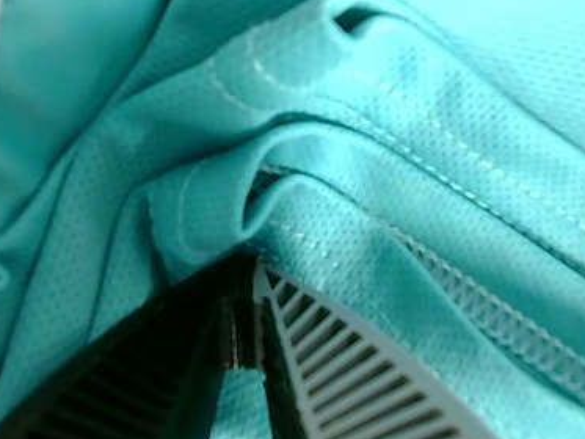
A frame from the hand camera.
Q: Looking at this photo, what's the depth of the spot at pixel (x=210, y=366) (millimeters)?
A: Roughly 112 millimeters from the viewpoint.
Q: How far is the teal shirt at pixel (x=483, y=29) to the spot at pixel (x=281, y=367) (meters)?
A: Estimated: 0.064 meters.
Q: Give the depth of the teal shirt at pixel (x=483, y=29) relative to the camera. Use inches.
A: Estimated at 4.6 inches.
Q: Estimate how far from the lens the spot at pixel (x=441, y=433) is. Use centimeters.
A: 8.9 centimeters, roughly.
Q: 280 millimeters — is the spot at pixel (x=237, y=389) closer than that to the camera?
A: yep
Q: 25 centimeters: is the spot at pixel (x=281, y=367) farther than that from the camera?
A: nope
